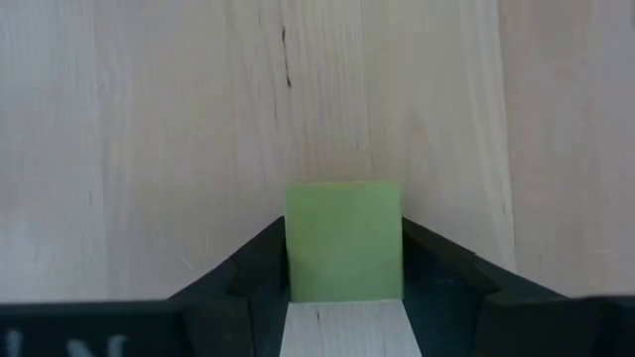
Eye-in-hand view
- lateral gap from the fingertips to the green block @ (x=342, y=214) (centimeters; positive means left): +0.5
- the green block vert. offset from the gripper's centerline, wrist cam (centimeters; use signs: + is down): -1.9
